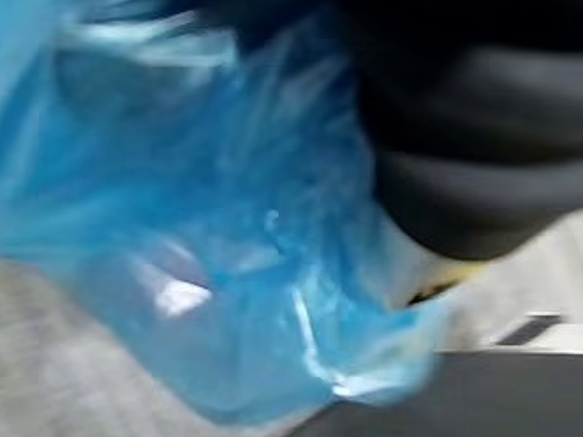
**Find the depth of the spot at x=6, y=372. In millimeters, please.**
Close to 484mm.

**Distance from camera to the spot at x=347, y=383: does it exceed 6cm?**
Yes.

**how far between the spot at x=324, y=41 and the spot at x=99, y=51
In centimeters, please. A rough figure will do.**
Just about 4cm.

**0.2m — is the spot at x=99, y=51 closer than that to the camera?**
Yes.

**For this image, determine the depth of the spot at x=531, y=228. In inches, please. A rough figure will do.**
The camera is 3in from the spot at x=531, y=228.

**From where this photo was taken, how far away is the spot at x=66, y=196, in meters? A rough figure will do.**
Around 0.12m.

